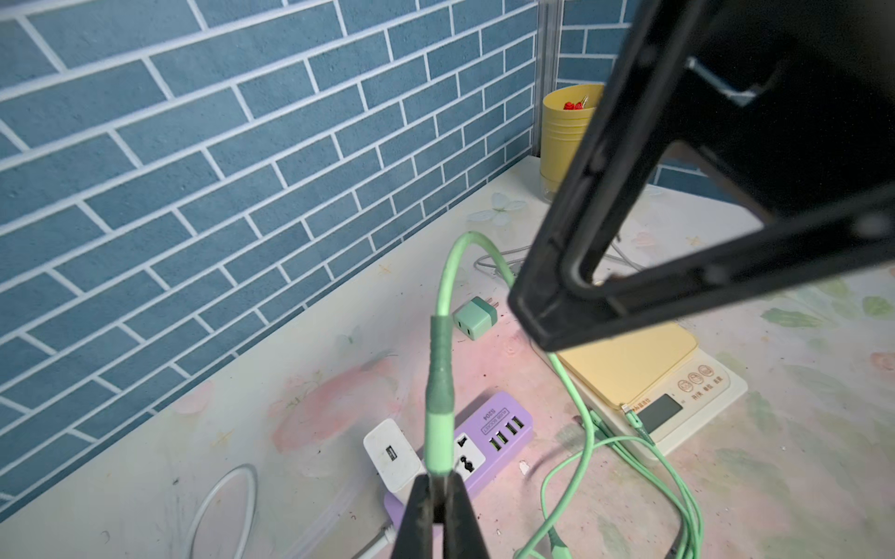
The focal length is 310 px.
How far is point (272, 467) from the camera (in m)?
0.36
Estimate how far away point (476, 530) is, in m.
0.07
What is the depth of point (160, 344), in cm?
41.2
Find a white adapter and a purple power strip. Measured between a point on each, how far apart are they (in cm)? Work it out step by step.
White adapter: at (393, 455), depth ~ 26.2 cm
Purple power strip: at (489, 427), depth ~ 31.7 cm
Gap across the image ~ 8.9 cm
Depth gap = 31.7 - 26.2 = 5.5 cm
Total distance = sqrt(gap across the image**2 + depth gap**2) = sqrt(8.9**2 + 5.5**2) = 10.5 cm
